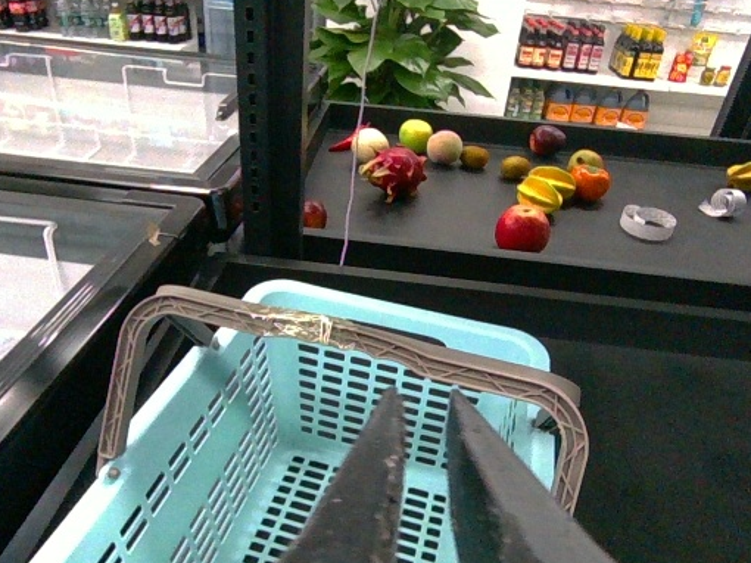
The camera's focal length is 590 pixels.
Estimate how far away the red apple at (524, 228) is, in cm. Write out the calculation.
True span ≈ 9.6 cm
Opposite edges: (495, 228), (549, 228)
Span in the image = 549 − 495 = 54 px
Distance = focal length × true span ÷ span in the image = 590 × 9.6 ÷ 54 = 104.9 cm
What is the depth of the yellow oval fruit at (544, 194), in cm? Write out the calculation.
True span ≈ 9.7 cm
Opposite edges: (519, 186), (562, 201)
Span in the image = √((562 − 519)² + (201 − 186)²) = 46 px
Distance = focal length × true span ÷ span in the image = 590 × 9.7 ÷ 46 = 124.4 cm
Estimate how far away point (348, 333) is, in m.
0.329
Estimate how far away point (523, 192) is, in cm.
123.4
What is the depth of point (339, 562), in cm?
6.3
